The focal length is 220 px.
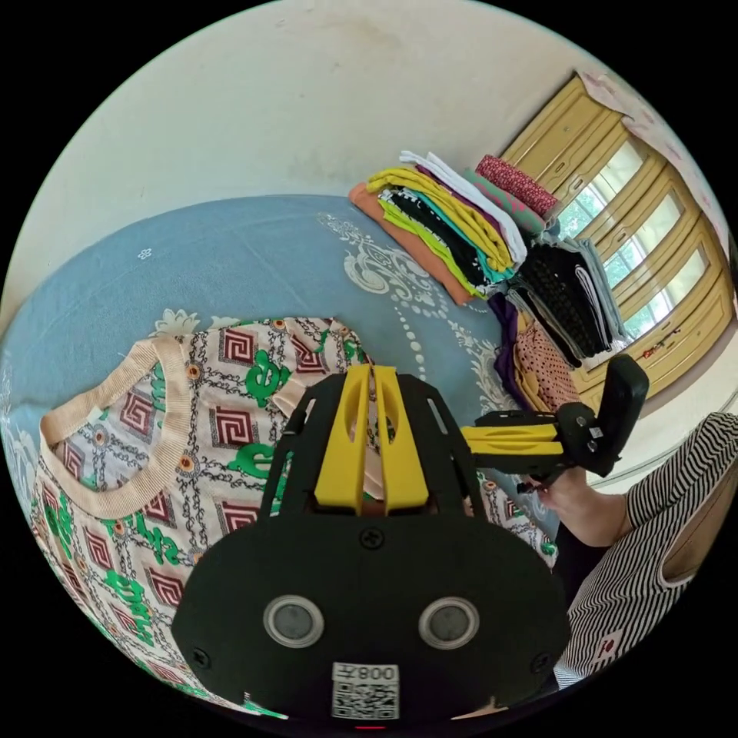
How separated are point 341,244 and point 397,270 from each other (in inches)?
4.84

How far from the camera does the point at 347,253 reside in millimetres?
351

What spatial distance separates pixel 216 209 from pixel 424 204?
16.60 inches

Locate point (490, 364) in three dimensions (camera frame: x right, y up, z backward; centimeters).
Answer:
(24.3, 2.3, -40.4)

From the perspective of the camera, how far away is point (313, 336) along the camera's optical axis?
24.2cm

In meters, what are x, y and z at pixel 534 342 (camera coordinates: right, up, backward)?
(0.452, 0.093, -0.493)

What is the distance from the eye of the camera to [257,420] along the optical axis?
177 mm

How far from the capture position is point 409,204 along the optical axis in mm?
399

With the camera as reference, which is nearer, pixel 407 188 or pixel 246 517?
pixel 246 517

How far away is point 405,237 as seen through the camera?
43.7 cm

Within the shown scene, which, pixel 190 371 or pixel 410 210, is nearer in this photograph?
pixel 190 371

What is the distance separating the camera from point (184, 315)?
0.175 meters

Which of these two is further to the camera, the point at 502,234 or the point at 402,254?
the point at 402,254

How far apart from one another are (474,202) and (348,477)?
0.507 metres

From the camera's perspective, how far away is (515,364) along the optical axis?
1.385 feet

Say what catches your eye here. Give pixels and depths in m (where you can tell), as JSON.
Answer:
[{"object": "shirt", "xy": [192, 430], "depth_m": 0.142}, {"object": "cabinet", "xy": [653, 254]}, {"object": "ribbed knit collar", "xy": [165, 430]}]

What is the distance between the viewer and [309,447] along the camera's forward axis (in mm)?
76

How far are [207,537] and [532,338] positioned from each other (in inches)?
29.30
